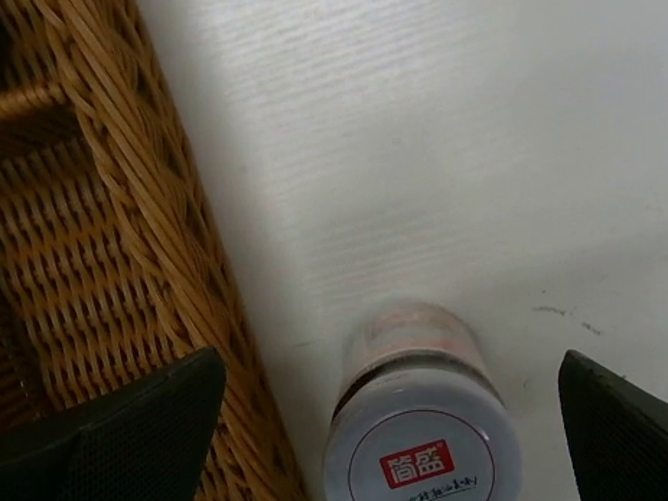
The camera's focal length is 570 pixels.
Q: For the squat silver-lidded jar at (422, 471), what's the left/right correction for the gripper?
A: right: 0.9 centimetres
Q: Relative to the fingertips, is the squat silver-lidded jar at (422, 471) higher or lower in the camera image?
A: lower
